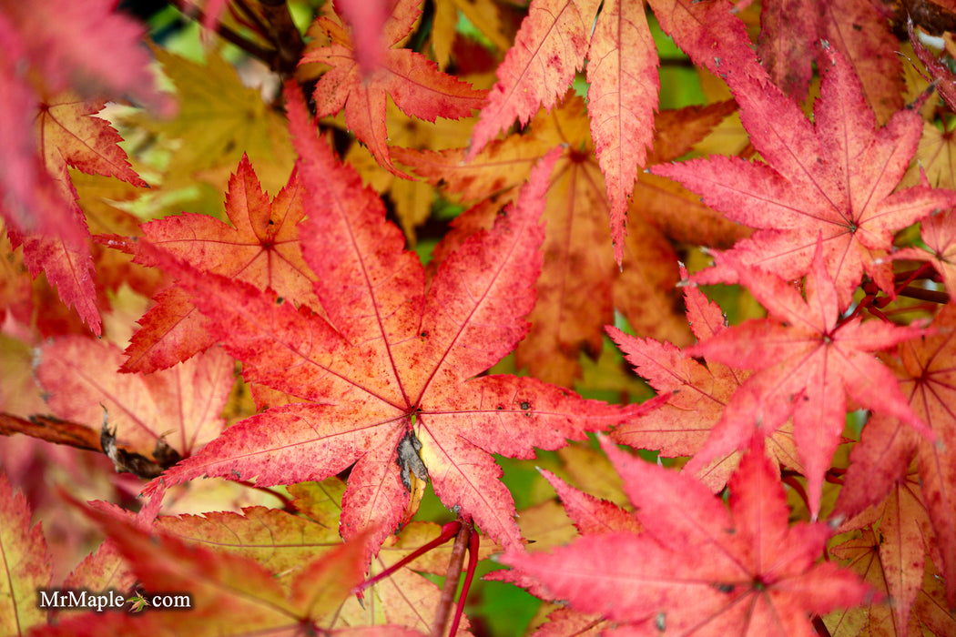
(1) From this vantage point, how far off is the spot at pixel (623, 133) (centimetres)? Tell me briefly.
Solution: 12.1 centimetres, roughly.
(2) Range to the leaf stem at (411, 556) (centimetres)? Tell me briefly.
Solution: Roughly 11.4 centimetres.
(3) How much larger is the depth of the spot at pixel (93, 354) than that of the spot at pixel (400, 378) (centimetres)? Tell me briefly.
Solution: 3.2 centimetres farther.
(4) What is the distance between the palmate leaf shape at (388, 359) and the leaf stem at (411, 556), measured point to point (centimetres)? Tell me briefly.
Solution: About 3.4 centimetres, straight-line.
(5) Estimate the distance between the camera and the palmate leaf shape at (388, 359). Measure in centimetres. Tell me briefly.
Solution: The palmate leaf shape at (388, 359) sits about 11.2 centimetres away.
